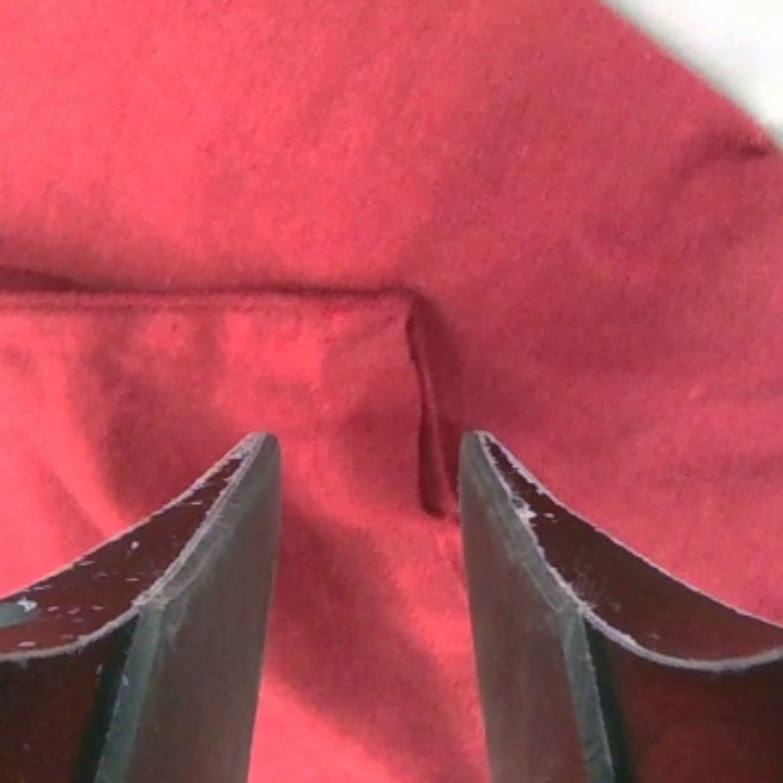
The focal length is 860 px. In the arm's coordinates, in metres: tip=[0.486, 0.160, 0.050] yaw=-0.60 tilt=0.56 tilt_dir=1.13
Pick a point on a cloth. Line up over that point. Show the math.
Cloth: pixel (135, 138)
Going straight down, the gripper lands at: (379, 408)
Error right in the image ≈ -0.046 m
Error up in the image ≈ 0.051 m
Image right, in the arm's axes = (cos(yaw), sin(yaw)) = (cos(-0.60), sin(-0.60)) = (0.825, -0.565)
Image up, in the arm's axes = (-sin(yaw), cos(yaw)) = (0.565, 0.825)
Move = error right × image right + error up × image up = -0.046 × (0.825, -0.565) + 0.051 × (0.565, 0.825) = (-0.009, 0.068) m
New position = tip + move = (0.486, 0.160) + (-0.009, 0.068) = (0.477, 0.228) m
Length of the move = √((-0.009)² + 0.068²) = 0.069 m
Lined up before moving (within 0.02 m)? 0.069 ≥ 0.02, so no
